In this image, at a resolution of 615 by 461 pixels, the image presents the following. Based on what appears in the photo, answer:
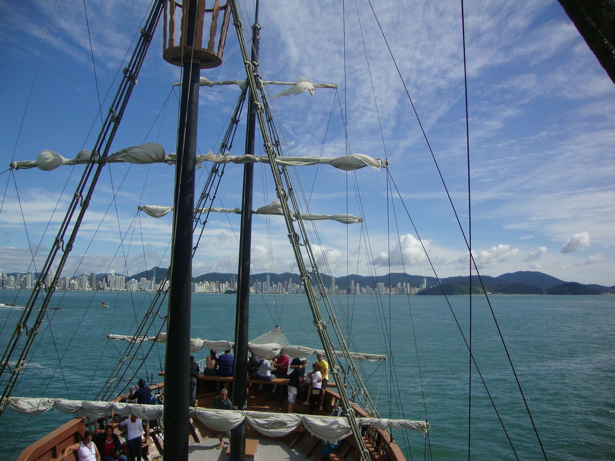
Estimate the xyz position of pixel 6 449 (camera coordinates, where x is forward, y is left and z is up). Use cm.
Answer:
(1711, 1179, -858)

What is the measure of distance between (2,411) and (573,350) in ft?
168

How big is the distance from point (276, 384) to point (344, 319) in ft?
9.13

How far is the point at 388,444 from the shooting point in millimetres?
8070

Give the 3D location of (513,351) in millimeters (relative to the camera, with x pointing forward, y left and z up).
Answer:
(44625, -21004, -12377)

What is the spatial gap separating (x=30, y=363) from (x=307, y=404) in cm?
3331

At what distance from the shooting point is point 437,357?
1550 inches

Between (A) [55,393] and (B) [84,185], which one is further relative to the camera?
(A) [55,393]

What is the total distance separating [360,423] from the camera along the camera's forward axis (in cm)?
779

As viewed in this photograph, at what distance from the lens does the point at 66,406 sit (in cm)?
834

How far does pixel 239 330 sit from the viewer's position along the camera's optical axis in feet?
31.1

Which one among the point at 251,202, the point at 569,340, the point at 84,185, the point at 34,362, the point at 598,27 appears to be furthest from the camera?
the point at 569,340

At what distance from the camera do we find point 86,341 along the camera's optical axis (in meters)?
47.8

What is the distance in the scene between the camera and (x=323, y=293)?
849 cm

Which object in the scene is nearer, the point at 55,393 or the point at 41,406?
the point at 41,406

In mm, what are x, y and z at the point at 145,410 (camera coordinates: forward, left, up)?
(8273, 3058, -3403)

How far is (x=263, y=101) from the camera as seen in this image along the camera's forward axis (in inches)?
388

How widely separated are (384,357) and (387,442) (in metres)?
6.60

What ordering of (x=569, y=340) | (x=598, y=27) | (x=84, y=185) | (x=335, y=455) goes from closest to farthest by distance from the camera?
(x=598, y=27) < (x=84, y=185) < (x=335, y=455) < (x=569, y=340)

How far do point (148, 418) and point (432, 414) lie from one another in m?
18.2

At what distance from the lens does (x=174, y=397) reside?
17.1 feet

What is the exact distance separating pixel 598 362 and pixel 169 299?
142 ft

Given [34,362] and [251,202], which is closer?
[251,202]
